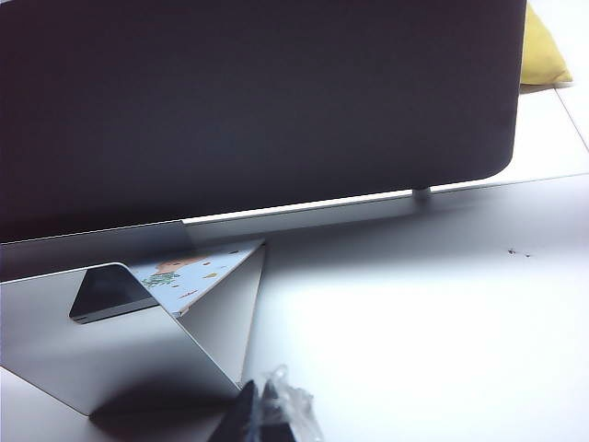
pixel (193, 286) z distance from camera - 40cm
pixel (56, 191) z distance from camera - 61cm
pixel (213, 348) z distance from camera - 48cm
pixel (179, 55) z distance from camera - 42cm
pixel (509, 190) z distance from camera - 52cm
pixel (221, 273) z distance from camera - 44cm
